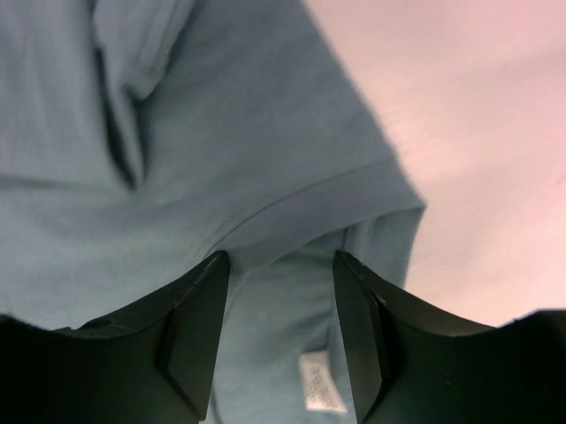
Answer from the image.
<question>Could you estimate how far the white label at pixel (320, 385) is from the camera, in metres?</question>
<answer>The camera is 0.160 m from the white label at pixel (320, 385).</answer>
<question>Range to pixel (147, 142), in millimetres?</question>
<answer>Somewhere near 149 mm.</answer>
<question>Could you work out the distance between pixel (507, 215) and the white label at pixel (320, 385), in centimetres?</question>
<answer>roughly 11.4 cm</answer>
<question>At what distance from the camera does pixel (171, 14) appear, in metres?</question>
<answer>I'd estimate 0.122 m.</answer>
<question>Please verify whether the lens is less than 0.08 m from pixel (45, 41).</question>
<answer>No.</answer>
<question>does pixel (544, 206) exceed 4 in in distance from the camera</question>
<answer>Yes.</answer>
